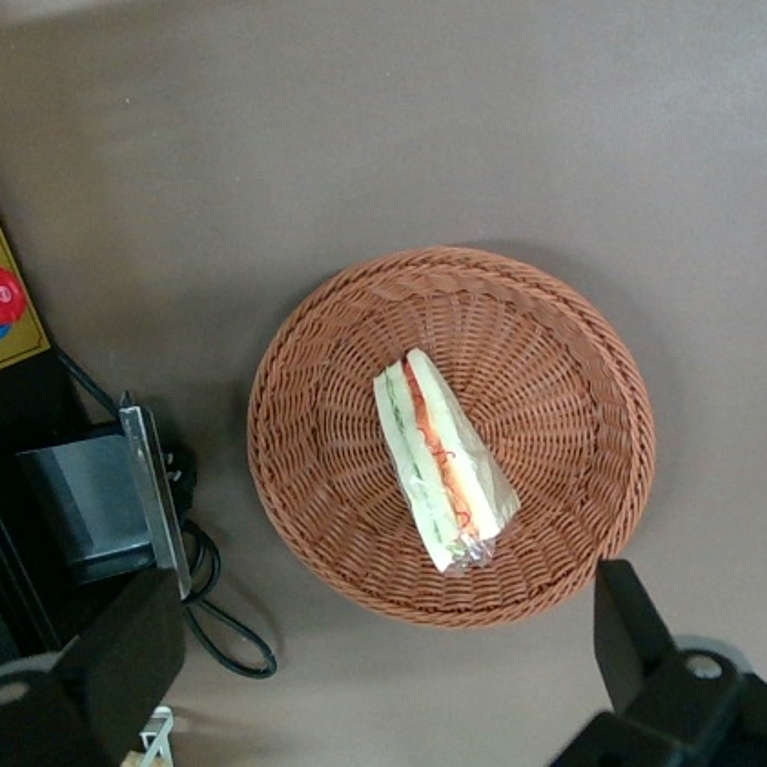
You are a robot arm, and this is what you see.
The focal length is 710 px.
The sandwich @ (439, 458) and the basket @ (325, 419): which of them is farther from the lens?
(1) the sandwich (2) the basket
2
